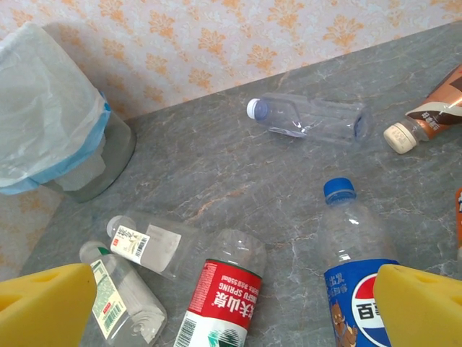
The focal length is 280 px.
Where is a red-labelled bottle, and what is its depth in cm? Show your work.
Location: (225, 296)
Opposite edges: (197, 285), (254, 306)
Apparent size = √((254 − 197)² + (306 − 285)²) = 61 px
Physical size ≈ 6.1 cm
Distance from the camera = focal length × physical size / apparent size = 280 × 6.1 / 61 = 28.0 cm
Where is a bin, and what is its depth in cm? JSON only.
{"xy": [50, 116], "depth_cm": 45.7}
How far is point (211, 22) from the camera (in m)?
0.479
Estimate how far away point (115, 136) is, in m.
0.617
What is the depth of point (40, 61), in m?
0.444
